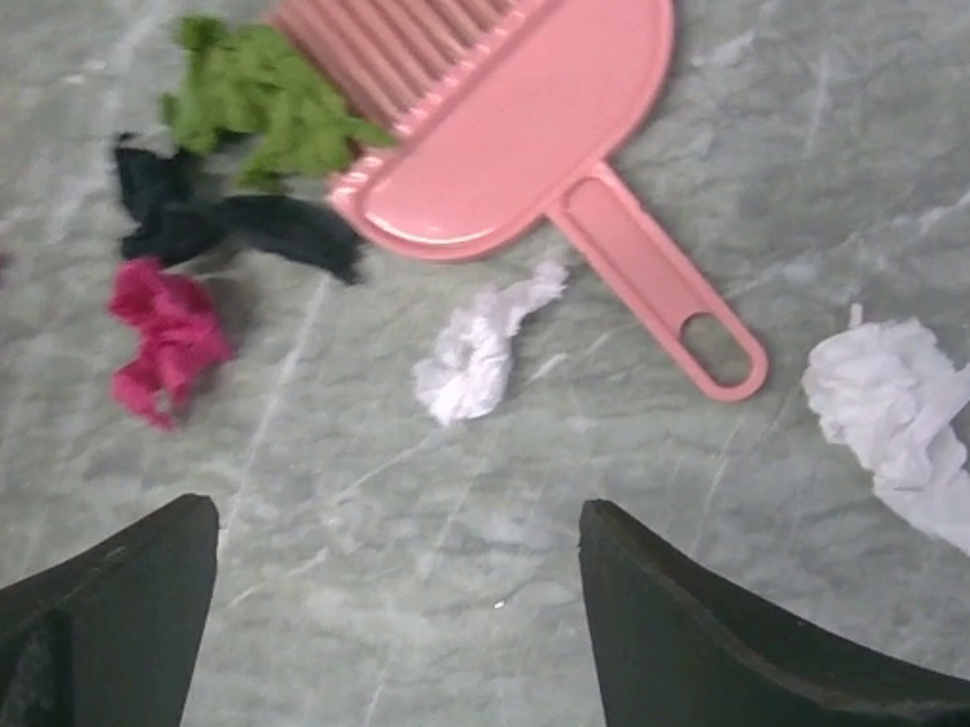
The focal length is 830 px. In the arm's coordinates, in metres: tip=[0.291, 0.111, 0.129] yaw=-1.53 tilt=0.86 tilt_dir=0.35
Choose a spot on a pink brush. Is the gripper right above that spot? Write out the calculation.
Pink brush: pixel (491, 50)
Going straight down, the gripper lands at: (537, 445)
Offset right in the image ≈ -0.013 m
Offset up in the image ≈ 0.120 m
Image right, in the arm's axes = (cos(yaw), sin(yaw)) = (cos(-1.53), sin(-1.53)) = (0.041, -0.999)
Image up, in the arm's axes = (-sin(yaw), cos(yaw)) = (0.999, 0.041)
Move = offset right × image right + offset up × image up = -0.013 × (0.041, -0.999) + 0.120 × (0.999, 0.041) = (0.119, 0.018) m
Goal = tip + move = (0.291, 0.111) + (0.119, 0.018) = (0.410, 0.129) m
Distance to move = √(0.119² + 0.018²) = 0.120 m
Lined up (within 0.02 m)? 0.120 ≥ 0.02, so no
